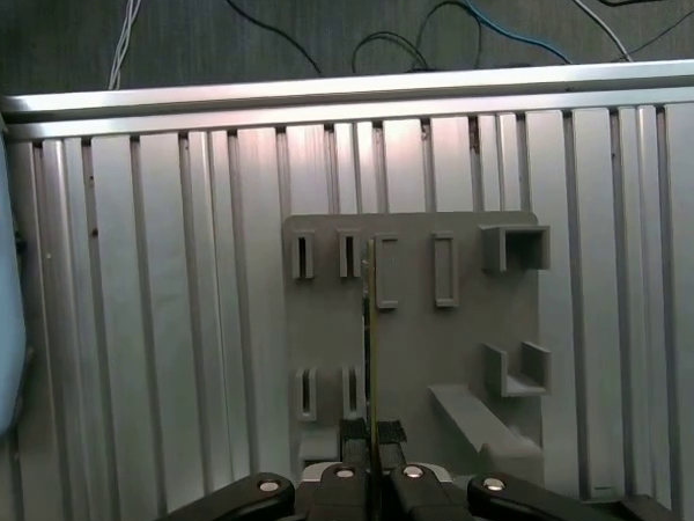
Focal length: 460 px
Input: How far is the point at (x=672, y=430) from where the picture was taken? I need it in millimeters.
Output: I'd estimate 389 mm.
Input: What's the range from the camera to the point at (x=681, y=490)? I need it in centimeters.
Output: Looks like 38.9 cm.
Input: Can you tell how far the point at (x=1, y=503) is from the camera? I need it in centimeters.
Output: About 37.1 cm.
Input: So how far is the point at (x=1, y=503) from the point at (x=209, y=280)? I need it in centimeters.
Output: It comes to 25.4 cm.
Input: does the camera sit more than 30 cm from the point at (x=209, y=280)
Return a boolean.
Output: True
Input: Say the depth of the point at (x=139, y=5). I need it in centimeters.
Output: 119.2 cm from the camera.
